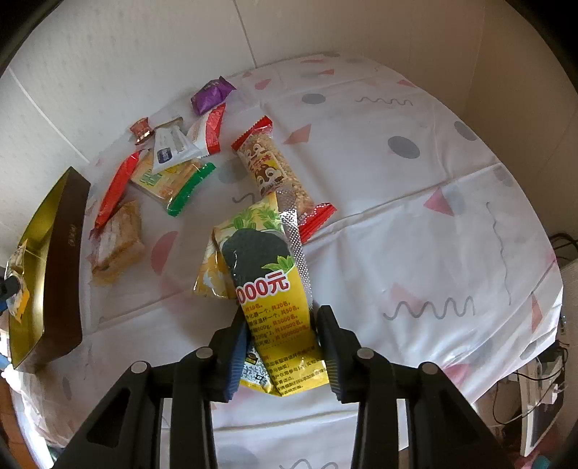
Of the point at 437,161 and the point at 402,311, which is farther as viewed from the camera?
the point at 437,161

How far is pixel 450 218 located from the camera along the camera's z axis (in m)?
0.138

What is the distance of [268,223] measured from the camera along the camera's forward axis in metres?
0.109

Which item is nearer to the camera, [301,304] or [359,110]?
[301,304]

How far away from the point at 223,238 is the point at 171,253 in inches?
3.30

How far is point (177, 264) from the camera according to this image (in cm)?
15.9

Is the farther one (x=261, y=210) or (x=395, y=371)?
(x=261, y=210)

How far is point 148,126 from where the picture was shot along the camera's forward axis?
0.818 ft

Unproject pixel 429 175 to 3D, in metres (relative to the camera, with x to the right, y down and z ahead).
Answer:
(0.125, -0.066, 0.155)

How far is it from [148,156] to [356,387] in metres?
0.268

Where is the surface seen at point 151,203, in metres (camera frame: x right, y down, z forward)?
(-0.138, -0.049, 0.193)

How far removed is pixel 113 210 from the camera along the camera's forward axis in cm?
18.1

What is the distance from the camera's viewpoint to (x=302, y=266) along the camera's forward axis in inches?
4.21

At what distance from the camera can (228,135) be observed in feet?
0.694

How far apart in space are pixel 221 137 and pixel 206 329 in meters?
0.193

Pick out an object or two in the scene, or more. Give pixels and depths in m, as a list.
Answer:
- red packet (114, 191): 0.178 m
- patterned tablecloth (415, 217): 0.143 m
- white sachet (170, 146): 0.173 m
- sandwich biscuit pack (116, 245): 0.151 m
- green-ended cracker pack (170, 180): 0.175 m
- squirrel bar (278, 173): 0.146 m

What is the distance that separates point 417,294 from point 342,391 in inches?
3.57
